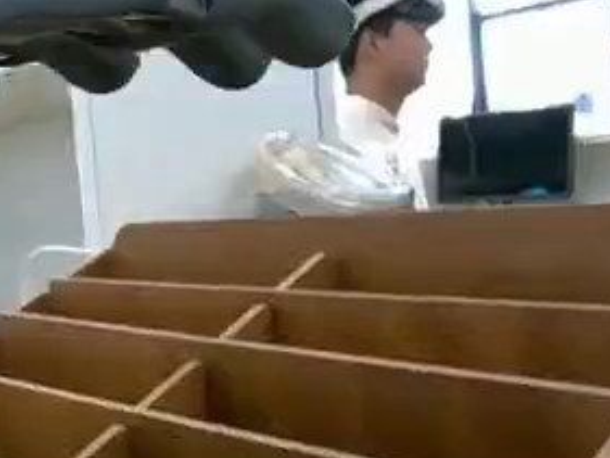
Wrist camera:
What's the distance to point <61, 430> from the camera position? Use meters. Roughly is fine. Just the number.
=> 0.22
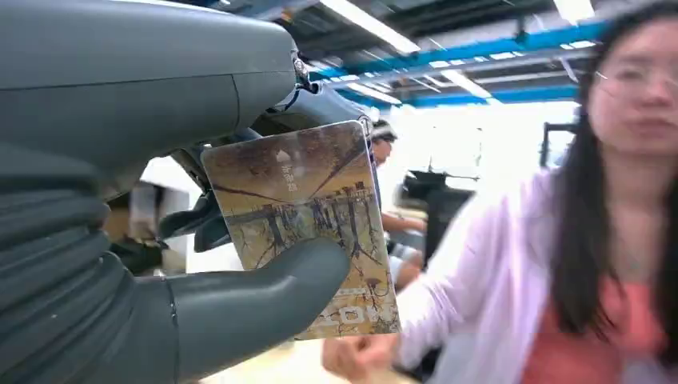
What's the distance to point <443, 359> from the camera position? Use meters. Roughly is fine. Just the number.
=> 0.63
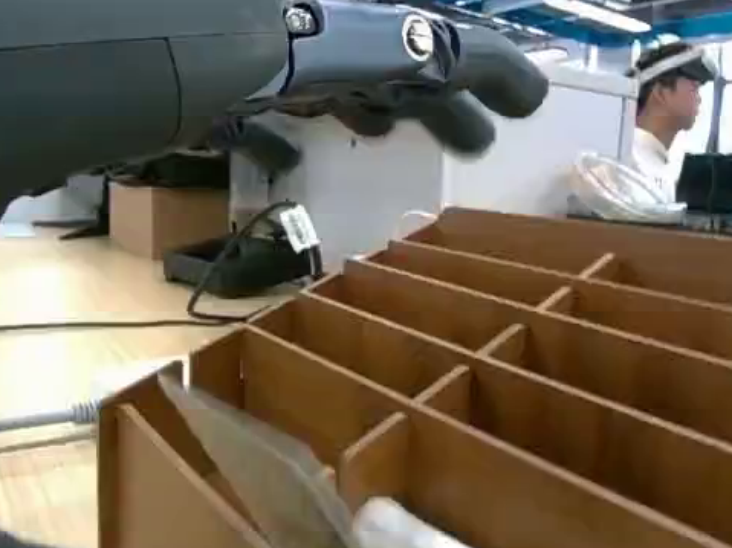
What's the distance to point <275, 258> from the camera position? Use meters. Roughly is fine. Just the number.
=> 0.81
